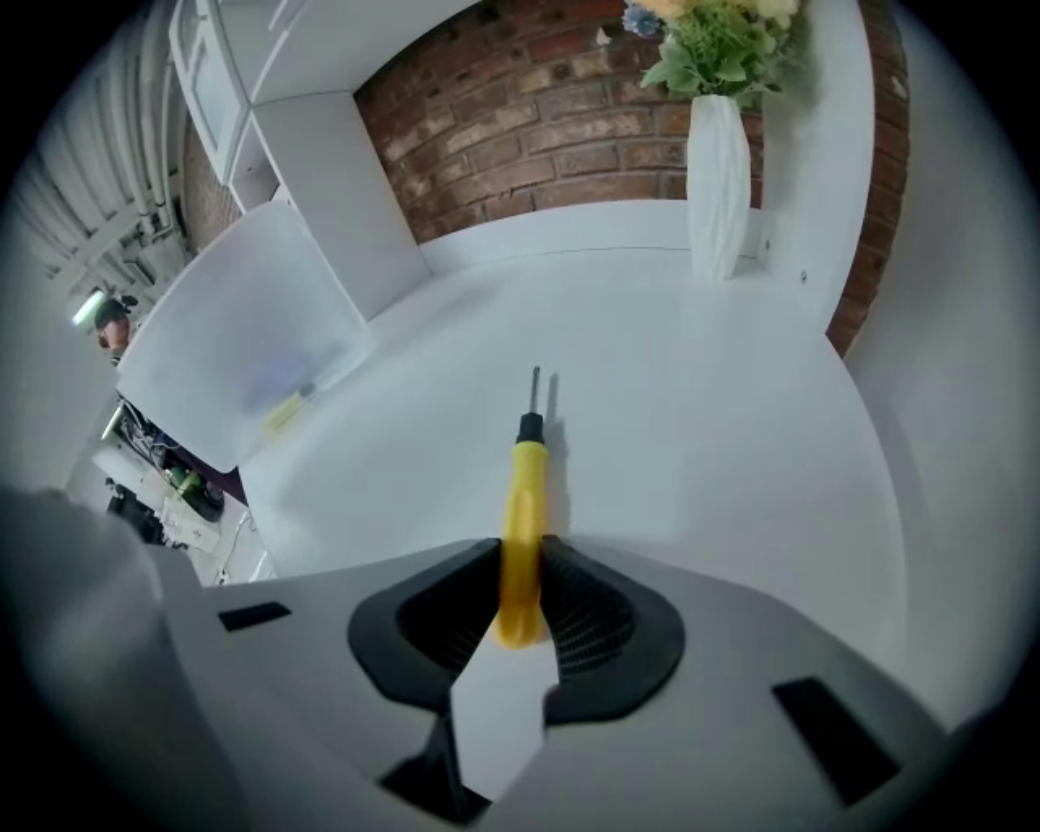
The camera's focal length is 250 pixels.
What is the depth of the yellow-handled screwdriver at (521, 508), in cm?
12.5
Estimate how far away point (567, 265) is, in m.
0.341
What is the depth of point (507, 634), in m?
0.096
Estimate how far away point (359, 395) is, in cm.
25.1
